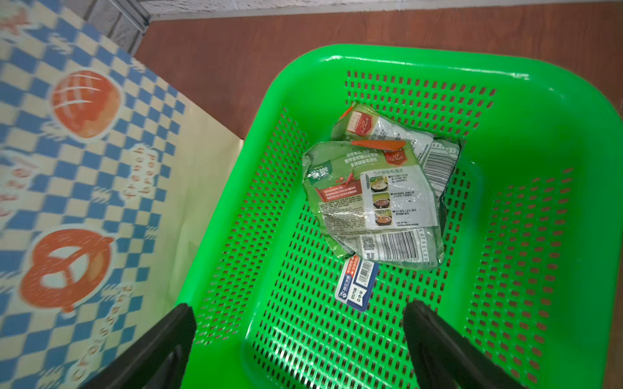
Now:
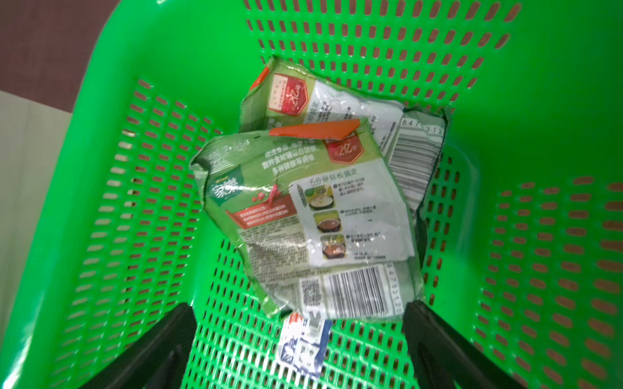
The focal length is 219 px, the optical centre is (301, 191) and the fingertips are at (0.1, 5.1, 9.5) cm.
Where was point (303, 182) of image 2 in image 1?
[369, 172]
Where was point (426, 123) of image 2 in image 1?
[448, 146]
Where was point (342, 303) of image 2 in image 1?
[389, 250]
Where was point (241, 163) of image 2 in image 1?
[331, 159]
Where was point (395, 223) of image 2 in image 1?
[425, 203]
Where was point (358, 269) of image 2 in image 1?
[399, 231]
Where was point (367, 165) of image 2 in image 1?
[409, 168]
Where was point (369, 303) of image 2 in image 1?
[407, 252]
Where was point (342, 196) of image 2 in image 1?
[393, 183]
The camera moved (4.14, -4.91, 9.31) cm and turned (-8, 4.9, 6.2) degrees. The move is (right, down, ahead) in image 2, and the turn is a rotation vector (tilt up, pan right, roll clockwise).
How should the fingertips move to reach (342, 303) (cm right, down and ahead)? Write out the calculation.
Match in image 1: (389, 250)
Lens distortion: small
Without the rotation = (389, 250) rotated by (8, -4.9, -6.2) degrees = (370, 209)
Parallax in y = 209 − 303 = -94 px
Pixels from centre = 209 − 191 = 18 px
Depth = (focal length × move down − pixels from centre × move ahead) ÷ parallax = (219 × (-4.91) − 18 × 9.31) ÷ (-94) = (-1075.29 − 167.58) ÷ (-94) = -1242.87 ÷ (-94) = 13.2 cm
Right of the camera ≈ 2.5 cm
Down from the camera ≈ 6.4 cm
From the fingertips = (right, down, depth) − fingertips = (2.5, 6.4, 13.2) − (0.1, 5.1, 9.5) = (2.4, 1.3, 3.7) cm
Between the fingers? no
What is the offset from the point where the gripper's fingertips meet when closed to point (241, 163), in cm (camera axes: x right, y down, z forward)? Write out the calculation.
Match in image 1: (331, 159)
Lens distortion: small
Without the rotation = (331, 159) rotated by (8, -4.9, -6.2) degrees = (307, 125)
Parallax in x = 307 − 241 = 66 px
Pixels from centre = 307 − 301 = 6 px
Depth = (focal length × move right − pixels from centre × move ahead) ÷ parallax = (219 × 4.14 − 6 × 9.31) ÷ 66 = (906.66 − 55.86) ÷ 66 = 850.8 ÷ 66 = 12.9 cm
Right of the camera ≈ -3.5 cm
Down from the camera ≈ -1.5 cm
From the fingertips = (right, down, depth) − fingertips = (-3.5, -1.5, 12.9) − (0.1, 5.1, 9.5) = (-3.6, -6.6, 3.4) cm
Between the fingers? no
